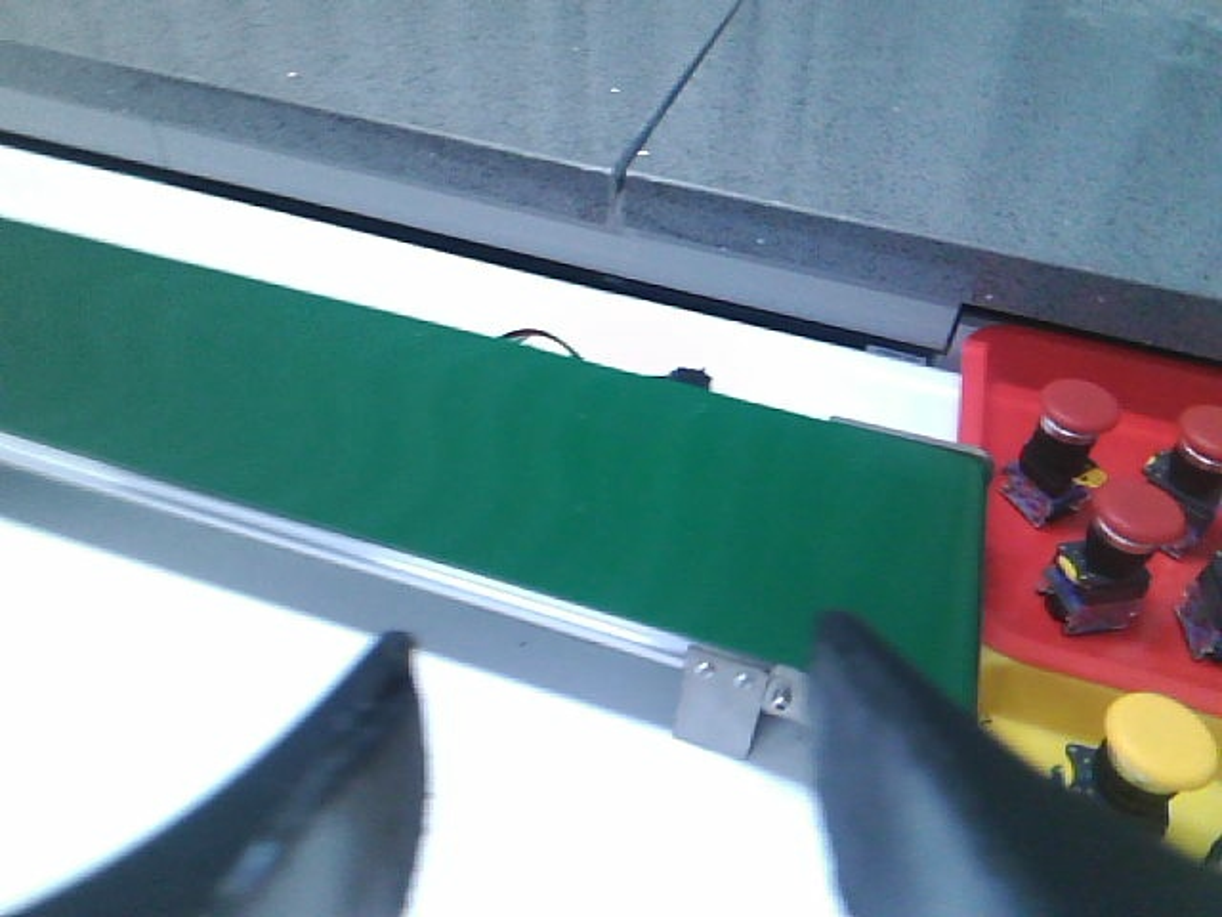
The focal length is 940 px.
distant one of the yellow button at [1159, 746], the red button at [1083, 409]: red button
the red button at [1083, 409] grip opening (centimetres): 4
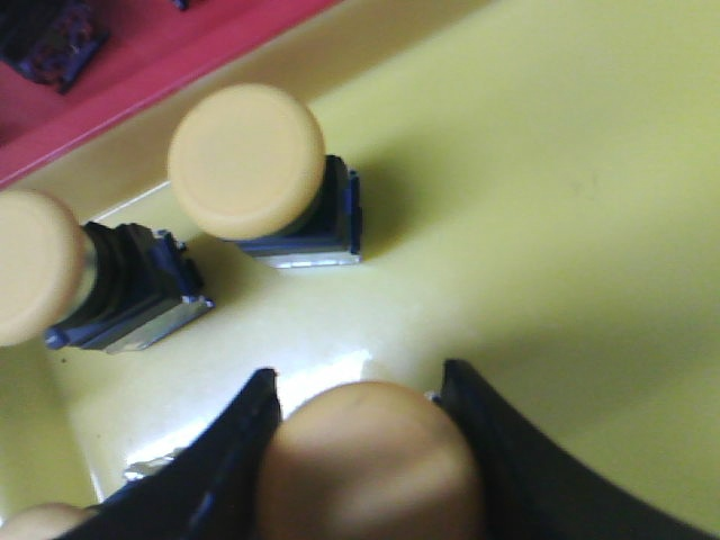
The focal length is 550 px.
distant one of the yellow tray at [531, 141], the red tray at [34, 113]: red tray
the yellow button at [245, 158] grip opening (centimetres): 4
